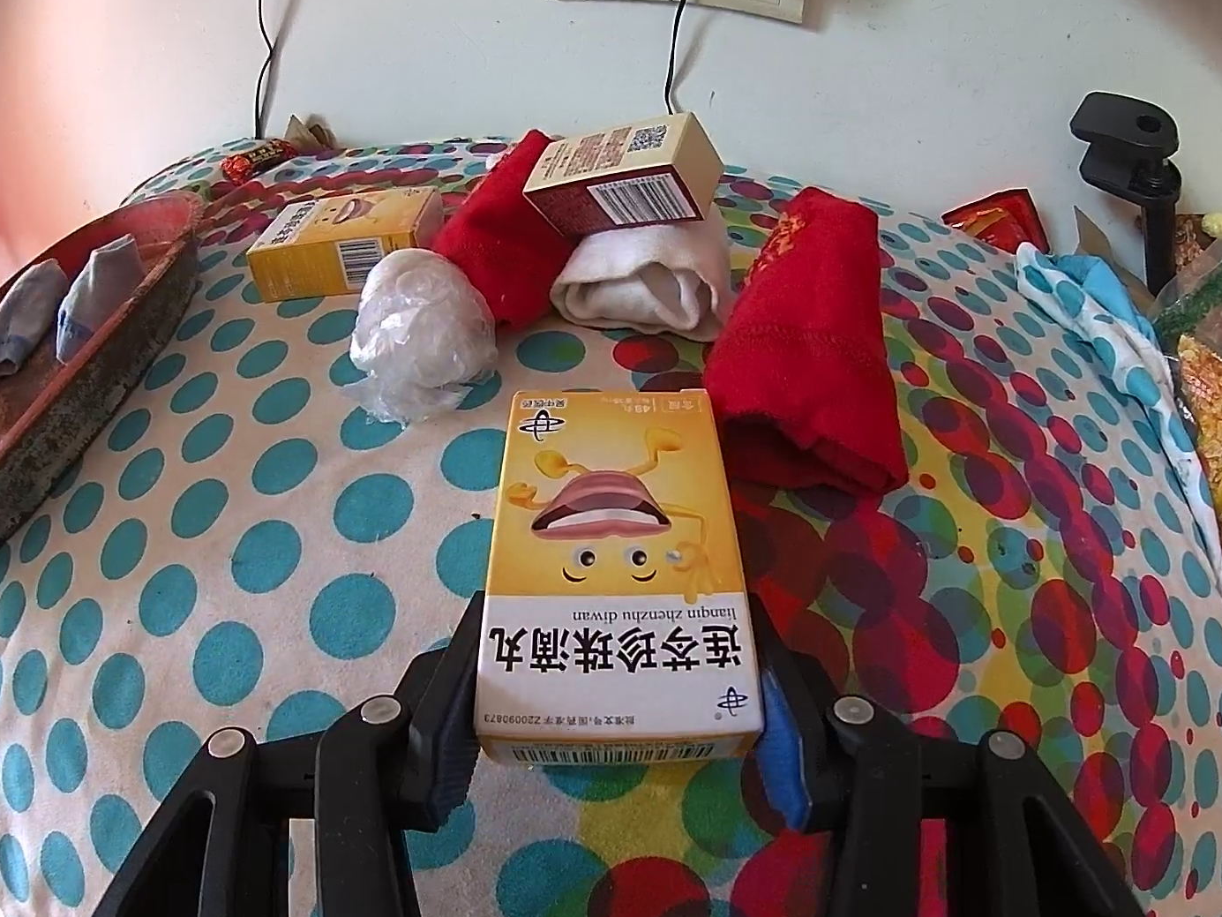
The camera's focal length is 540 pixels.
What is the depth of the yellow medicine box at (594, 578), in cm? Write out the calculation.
Real size ≈ 5.0 cm
Edges: (485, 579), (744, 577)
Size in the image = √((744 - 485)² + (579 - 577)²) = 259 px
Depth = focal length × real size / size in the image = 540 × 5.0 / 259 = 10.4 cm
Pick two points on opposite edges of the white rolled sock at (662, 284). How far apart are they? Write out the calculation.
Real size ≈ 6.4 cm
Edges: (559, 311), (730, 268)
Size in the image = √((730 - 559)² + (311 - 268)²) = 176 px
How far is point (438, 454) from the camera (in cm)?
16.0
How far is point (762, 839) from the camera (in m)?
0.096
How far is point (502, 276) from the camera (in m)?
0.177
